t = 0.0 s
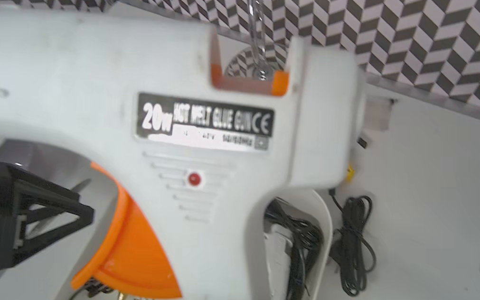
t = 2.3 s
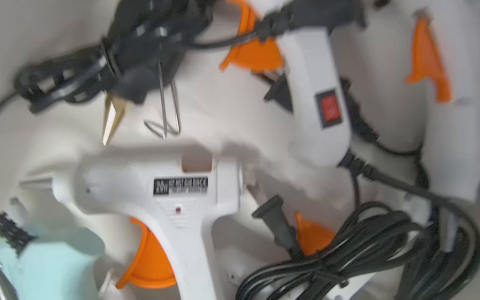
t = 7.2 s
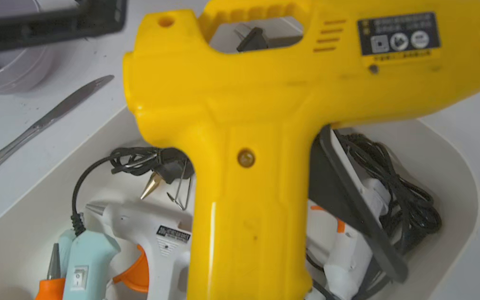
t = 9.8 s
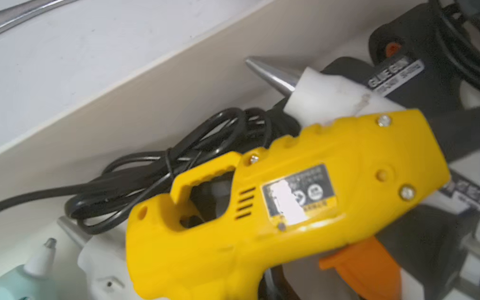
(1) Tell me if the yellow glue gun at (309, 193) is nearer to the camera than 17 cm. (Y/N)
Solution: Y
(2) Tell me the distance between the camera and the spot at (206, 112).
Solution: about 16.2 cm
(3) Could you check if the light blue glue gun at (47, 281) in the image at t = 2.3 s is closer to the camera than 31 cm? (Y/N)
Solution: Y
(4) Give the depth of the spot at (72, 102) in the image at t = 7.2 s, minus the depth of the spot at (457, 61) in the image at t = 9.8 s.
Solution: 19.6 cm
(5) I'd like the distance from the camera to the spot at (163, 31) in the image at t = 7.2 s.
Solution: about 8.2 cm
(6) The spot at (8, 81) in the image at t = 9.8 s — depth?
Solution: about 18.8 cm
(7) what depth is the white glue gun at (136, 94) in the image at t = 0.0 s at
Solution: about 5.9 cm
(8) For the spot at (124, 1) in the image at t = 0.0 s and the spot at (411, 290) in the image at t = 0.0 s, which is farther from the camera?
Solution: the spot at (124, 1) in the image at t = 0.0 s
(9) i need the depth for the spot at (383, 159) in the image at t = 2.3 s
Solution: about 20.5 cm
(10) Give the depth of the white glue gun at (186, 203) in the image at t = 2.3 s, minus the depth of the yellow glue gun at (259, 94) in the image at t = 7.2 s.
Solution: 8.7 cm
